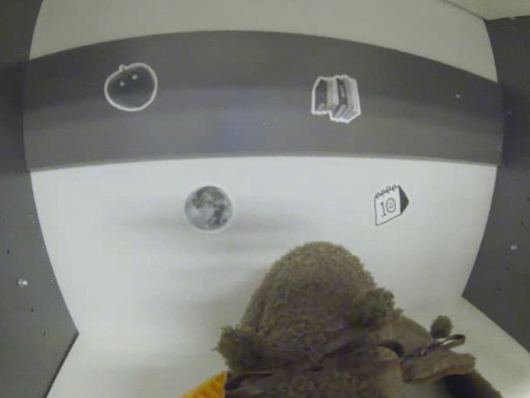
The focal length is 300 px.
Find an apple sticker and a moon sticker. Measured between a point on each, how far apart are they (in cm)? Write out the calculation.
Apple sticker: at (131, 86), depth ≈ 19.4 cm
Moon sticker: at (208, 208), depth ≈ 23.6 cm
Difference in the image plane ≈ 11.9 cm
Depth difference = 23.6 - 19.4 = 4.2 cm
Total distance = √(difference in the image plane² + depth difference²) = √(11.9² + 4.2²) = 12.6 cm
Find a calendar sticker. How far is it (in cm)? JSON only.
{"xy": [389, 204], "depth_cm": 25.5}
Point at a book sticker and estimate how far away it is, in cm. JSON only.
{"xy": [336, 98], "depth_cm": 21.5}
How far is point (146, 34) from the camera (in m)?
0.180
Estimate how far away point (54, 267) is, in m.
0.239
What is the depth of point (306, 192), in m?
0.240
